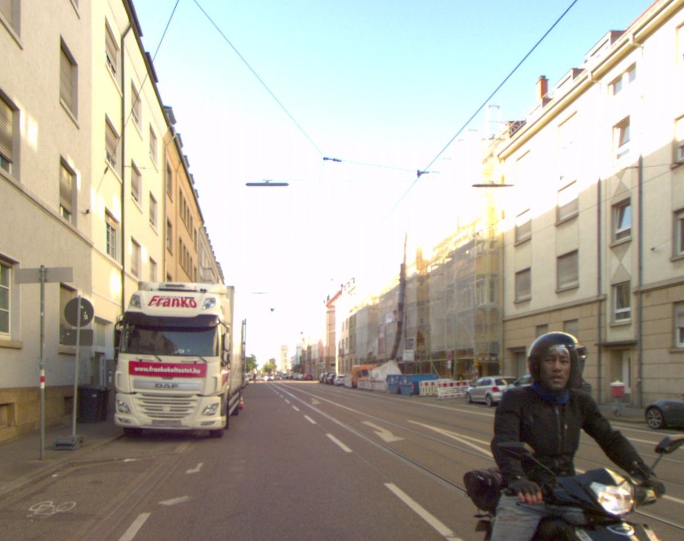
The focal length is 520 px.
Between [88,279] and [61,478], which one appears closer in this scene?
[61,478]

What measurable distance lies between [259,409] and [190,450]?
12.6 metres

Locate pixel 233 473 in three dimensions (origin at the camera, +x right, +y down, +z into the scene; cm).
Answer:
(-183, 333, 801)

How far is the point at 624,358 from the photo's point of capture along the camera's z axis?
2291cm

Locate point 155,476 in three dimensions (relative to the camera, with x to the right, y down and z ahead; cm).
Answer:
(-309, 333, 779)

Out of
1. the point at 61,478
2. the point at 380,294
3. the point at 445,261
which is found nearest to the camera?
the point at 61,478

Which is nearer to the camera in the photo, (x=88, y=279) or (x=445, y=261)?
(x=88, y=279)

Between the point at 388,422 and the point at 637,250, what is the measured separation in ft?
41.5

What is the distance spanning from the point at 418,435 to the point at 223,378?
17.1 ft

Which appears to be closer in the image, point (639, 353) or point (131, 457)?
point (131, 457)

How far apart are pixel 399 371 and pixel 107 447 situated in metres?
36.3

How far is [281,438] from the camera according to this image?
1245cm

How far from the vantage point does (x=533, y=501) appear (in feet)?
8.35

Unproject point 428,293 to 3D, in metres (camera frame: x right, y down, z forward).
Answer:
(7.14, 2.23, 46.67)

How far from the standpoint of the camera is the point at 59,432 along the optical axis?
39.5 feet

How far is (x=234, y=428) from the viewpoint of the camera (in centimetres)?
1496

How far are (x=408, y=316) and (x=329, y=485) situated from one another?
46135 millimetres

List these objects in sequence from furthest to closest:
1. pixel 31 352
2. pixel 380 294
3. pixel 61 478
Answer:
pixel 380 294 → pixel 31 352 → pixel 61 478

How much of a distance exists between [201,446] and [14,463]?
4058 millimetres

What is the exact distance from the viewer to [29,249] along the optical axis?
37.7ft

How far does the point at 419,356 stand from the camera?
48.4 meters

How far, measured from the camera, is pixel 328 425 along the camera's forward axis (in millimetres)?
15736

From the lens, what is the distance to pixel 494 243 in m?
33.6
